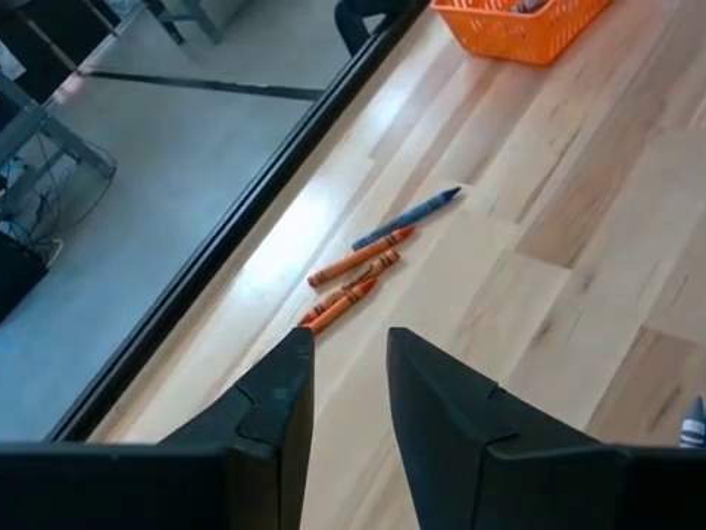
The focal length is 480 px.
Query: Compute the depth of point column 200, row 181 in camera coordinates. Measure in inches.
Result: 92.8 inches.
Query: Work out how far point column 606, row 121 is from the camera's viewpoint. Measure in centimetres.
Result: Point column 606, row 121 sits about 34.5 centimetres away.
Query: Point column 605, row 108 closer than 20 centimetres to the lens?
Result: no
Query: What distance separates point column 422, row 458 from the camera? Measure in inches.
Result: It's 3.2 inches away.
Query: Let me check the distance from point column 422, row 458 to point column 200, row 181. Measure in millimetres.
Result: Best guess: 2451 millimetres.
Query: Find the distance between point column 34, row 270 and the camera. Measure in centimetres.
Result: Depth: 255.4 centimetres.
